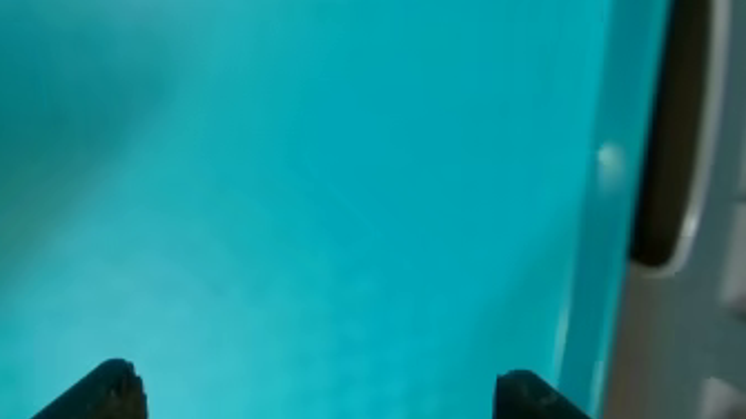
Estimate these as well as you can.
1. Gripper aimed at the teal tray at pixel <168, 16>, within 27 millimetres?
no
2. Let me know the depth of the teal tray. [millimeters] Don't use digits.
two hundred thirteen millimetres
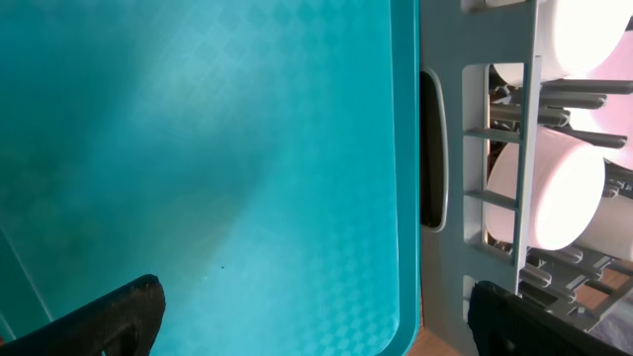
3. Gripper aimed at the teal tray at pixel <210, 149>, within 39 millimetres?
no
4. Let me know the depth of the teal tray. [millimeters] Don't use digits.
two hundred twelve millimetres
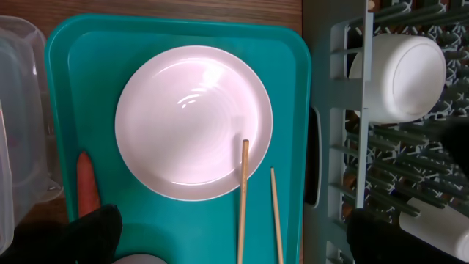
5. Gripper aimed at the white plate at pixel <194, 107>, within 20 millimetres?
no
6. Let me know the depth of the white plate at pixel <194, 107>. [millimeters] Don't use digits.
two hundred ninety-six millimetres
